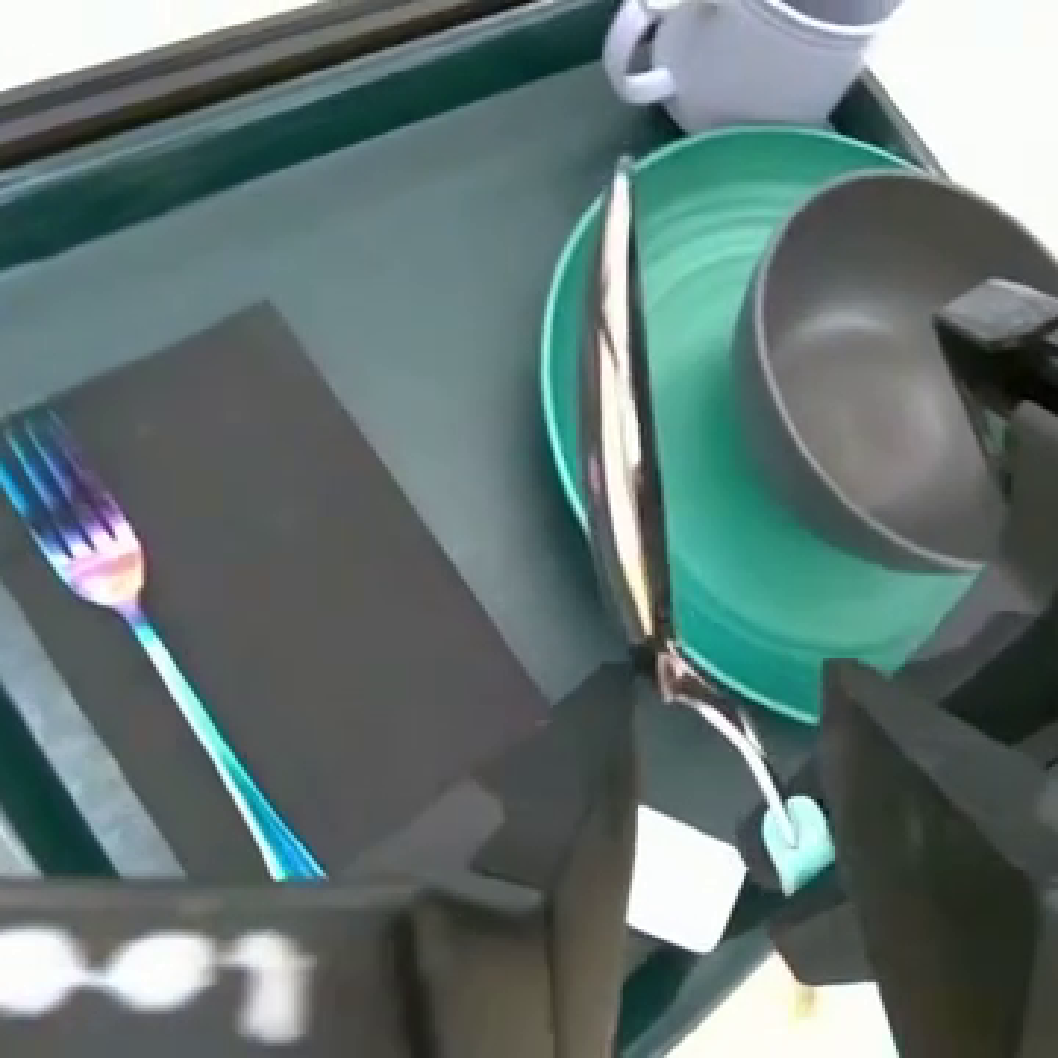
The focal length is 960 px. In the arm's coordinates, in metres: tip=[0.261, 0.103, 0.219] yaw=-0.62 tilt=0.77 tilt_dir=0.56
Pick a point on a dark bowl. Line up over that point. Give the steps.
Dark bowl: at (891, 245)
Where the gripper would land: (451, 821)
Gap right in the picture ≈ 0.135 m
Gap up in the picture ≈ 0.200 m
Picture right, in the arm's axes = (cos(yaw), sin(yaw)) = (cos(-0.62), sin(-0.62)) = (0.814, -0.581)
Picture up, in the arm's axes = (-sin(yaw), cos(yaw)) = (0.581, 0.814)
Move = gap right * picture right + gap up * picture up = 0.135 * (0.814, -0.581) + 0.200 * (0.581, 0.814) = (0.226, 0.084) m
New position = tip + move = (0.261, 0.103) + (0.226, 0.084) = (0.487, 0.187) m
Length of the move = sqrt(0.226^2 + 0.084^2) = 0.241 m
Lined up before moving (within 0.02 m)? 0.241 >= 0.02, so no
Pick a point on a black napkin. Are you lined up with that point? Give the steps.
Black napkin: at (324, 621)
Where the gripper would land: (451, 821)
Gap right in the picture ≈ -0.045 m
Gap up in the picture ≈ 0.061 m
Picture right, in the arm's axes = (cos(yaw), sin(yaw)) = (cos(-0.62), sin(-0.62)) = (0.814, -0.581)
Picture up, in the arm's axes = (-sin(yaw), cos(yaw)) = (0.581, 0.814)
Move = gap right * picture right + gap up * picture up = -0.045 * (0.814, -0.581) + 0.061 * (0.581, 0.814) = (-0.001, 0.076) m
New position = tip + move = (0.261, 0.103) + (-0.001, 0.076) = (0.260, 0.179) m
Length of the move = sqrt((-0.001)^2 + 0.076^2) = 0.076 m
Lined up (within 0.02 m)? 0.076 >= 0.02, so no
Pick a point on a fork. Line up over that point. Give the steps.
Fork: at (63, 501)
Where the gripper would land: (451, 821)
Gap right in the picture ≈ -0.127 m
Gap up in the picture ≈ 0.094 m
Picture right, in the arm's axes = (cos(yaw), sin(yaw)) = (cos(-0.62), sin(-0.62)) = (0.814, -0.581)
Picture up, in the arm's axes = (-sin(yaw), cos(yaw)) = (0.581, 0.814)
Move = gap right * picture right + gap up * picture up = -0.127 * (0.814, -0.581) + 0.094 * (0.581, 0.814) = (-0.049, 0.150) m
New position = tip + move = (0.261, 0.103) + (-0.049, 0.150) = (0.212, 0.253) m
Length of the move = sqrt((-0.049)^2 + 0.150^2) = 0.158 m
Lined up before moving (within 0.02 m)? 0.158 >= 0.02, so no
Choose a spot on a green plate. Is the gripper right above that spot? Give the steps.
Green plate: at (786, 603)
Where the gripper would land: (451, 821)
Gap right in the picture ≈ 0.120 m
Gap up in the picture ≈ 0.080 m
Picture right, in the arm's axes = (cos(yaw), sin(yaw)) = (cos(-0.62), sin(-0.62)) = (0.814, -0.581)
Picture up, in the arm's axes = (-sin(yaw), cos(yaw)) = (0.581, 0.814)
Move = gap right * picture right + gap up * picture up = 0.120 * (0.814, -0.581) + 0.080 * (0.581, 0.814) = (0.144, -0.005) m
New position = tip + move = (0.261, 0.103) + (0.144, -0.005) = (0.405, 0.098) m
Length of the move = sqrt(0.144^2 + (-0.005)^2) = 0.144 m
Lined up (within 0.02 m)? 0.144 >= 0.02, so no
